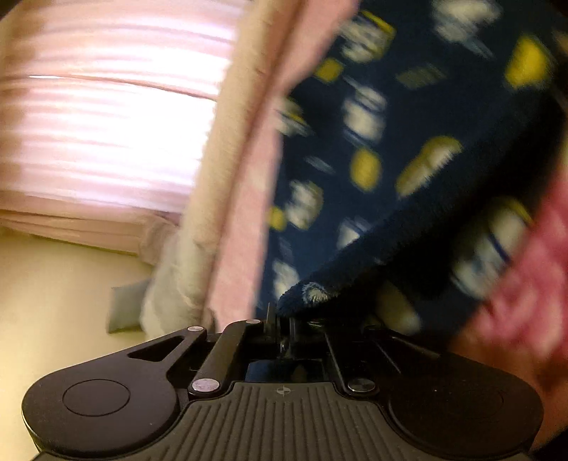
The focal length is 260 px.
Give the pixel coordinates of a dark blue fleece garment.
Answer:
[372, 149]

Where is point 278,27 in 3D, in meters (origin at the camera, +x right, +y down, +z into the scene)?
(-0.020, -0.533, 0.485)

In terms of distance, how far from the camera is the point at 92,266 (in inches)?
70.53

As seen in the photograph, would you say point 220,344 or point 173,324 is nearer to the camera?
point 220,344

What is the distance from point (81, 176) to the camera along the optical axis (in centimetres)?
149.9

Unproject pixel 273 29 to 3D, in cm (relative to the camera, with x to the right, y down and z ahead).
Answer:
(-3.2, -52.3, 48.5)

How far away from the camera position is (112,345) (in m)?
1.43

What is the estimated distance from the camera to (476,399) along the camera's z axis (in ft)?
0.14

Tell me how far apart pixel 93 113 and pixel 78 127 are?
6.08 inches

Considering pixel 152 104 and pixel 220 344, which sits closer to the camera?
pixel 220 344

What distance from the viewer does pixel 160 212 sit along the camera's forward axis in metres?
1.87

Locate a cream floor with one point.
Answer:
(53, 301)

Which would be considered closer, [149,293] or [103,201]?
[149,293]

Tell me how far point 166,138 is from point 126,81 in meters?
0.52

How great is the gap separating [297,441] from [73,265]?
2391 millimetres

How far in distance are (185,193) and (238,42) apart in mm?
1449

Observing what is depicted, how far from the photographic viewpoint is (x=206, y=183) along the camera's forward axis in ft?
2.32

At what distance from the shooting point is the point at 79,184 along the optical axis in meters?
1.52

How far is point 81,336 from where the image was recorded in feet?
4.41

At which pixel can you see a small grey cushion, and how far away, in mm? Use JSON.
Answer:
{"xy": [126, 309], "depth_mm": 1574}
